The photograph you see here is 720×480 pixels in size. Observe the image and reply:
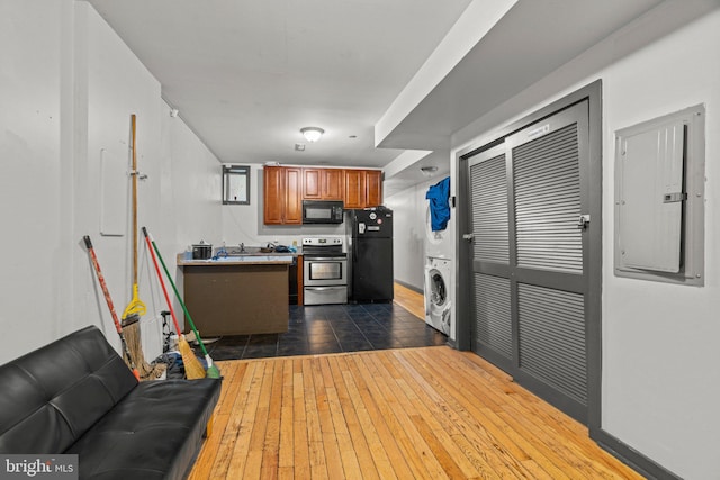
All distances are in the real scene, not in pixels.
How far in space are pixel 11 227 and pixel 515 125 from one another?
3.16m

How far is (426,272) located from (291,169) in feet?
10.9

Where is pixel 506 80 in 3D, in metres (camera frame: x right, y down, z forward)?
(1.05, -1.14, 2.44)

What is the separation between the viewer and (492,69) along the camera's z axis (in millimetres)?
2279

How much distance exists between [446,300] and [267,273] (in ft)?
6.98

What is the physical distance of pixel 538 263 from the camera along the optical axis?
255cm

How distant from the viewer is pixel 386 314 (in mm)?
5184

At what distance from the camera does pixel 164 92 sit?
334cm

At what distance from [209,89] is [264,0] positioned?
1458 millimetres

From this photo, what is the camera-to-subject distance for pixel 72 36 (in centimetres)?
200

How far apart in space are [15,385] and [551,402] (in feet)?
9.45

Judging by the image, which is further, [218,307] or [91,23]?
[218,307]

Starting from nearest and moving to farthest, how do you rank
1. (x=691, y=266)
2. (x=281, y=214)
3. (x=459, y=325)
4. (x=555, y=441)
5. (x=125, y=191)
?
(x=691, y=266), (x=555, y=441), (x=125, y=191), (x=459, y=325), (x=281, y=214)

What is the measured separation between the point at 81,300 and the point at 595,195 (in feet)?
10.1

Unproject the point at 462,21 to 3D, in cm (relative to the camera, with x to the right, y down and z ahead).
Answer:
(65, -137, 216)

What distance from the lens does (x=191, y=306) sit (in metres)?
3.96

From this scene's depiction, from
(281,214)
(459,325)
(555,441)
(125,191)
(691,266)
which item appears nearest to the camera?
(691,266)

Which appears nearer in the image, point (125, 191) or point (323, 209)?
point (125, 191)

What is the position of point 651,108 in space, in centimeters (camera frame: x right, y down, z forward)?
(142, -64, 167)

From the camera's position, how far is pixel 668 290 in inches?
62.7

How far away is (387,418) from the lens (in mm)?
2191

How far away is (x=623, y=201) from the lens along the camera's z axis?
179 cm

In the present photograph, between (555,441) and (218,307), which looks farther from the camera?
(218,307)
